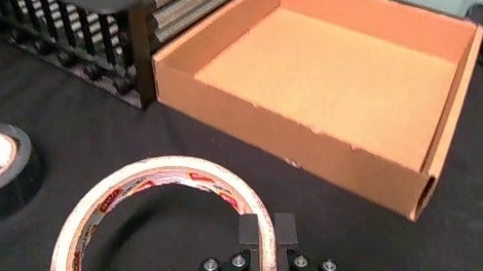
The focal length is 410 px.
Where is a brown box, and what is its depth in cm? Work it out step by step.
Pixel: (344, 80)
Edges: (212, 14), (454, 127)
Span in the image = sqrt((454 - 212)^2 + (127 - 14)^2) = 267 px
Physical span: about 20.2 cm
Depth = focal length * physical span / span in the image = 410 * 20.2 / 267 = 31.0 cm
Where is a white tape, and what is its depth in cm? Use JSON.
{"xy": [189, 171], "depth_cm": 19.4}
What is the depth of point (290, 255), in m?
0.161
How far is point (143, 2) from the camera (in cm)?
26.6
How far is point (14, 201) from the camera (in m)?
0.227
